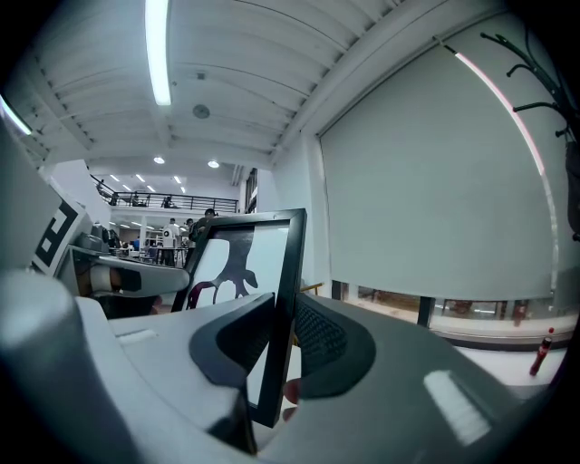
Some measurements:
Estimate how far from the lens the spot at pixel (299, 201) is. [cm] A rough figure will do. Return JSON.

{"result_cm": 162}

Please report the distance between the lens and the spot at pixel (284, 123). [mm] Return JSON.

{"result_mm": 1753}

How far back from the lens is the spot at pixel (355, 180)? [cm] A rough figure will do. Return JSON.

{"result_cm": 114}

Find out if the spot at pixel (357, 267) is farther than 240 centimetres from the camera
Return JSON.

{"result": false}

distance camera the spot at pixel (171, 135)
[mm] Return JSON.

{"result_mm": 1566}

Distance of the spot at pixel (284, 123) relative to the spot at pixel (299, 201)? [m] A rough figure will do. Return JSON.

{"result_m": 1.23}

